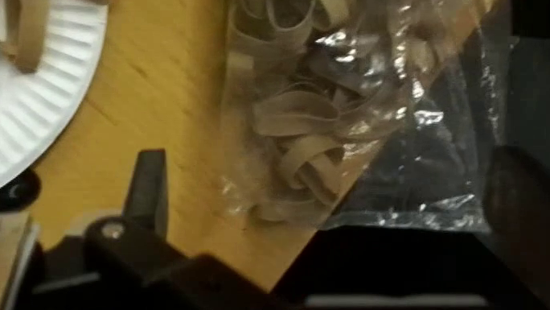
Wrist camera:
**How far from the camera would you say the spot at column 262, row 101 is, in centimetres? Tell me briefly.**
The spot at column 262, row 101 sits 30.3cm from the camera.

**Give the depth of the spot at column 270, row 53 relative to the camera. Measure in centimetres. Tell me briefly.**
The z-distance from the camera to the spot at column 270, row 53 is 28.7cm.

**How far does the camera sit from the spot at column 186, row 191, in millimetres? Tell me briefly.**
Relative to the camera, the spot at column 186, row 191 sits at a depth of 346mm.

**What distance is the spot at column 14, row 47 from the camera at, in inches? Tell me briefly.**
The spot at column 14, row 47 is at a depth of 10.7in.

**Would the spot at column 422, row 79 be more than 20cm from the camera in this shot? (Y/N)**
Y

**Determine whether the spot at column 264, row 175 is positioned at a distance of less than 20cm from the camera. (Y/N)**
N

